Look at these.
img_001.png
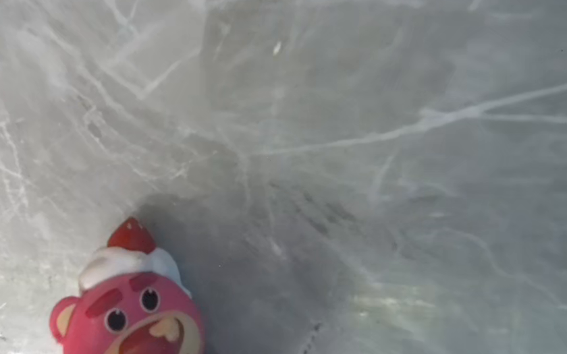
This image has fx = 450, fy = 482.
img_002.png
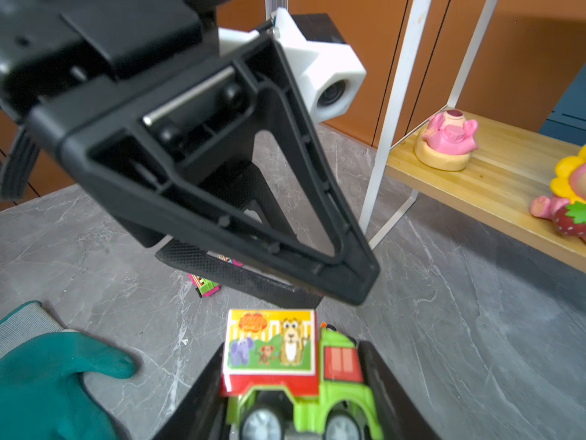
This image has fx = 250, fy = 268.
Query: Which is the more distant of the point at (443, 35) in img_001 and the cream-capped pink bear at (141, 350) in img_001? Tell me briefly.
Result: The farther one is the point at (443, 35) in img_001.
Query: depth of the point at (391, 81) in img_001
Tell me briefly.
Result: The depth is 12.8 centimeters.
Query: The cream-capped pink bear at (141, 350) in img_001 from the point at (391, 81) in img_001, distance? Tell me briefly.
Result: 8.8 centimeters or so.
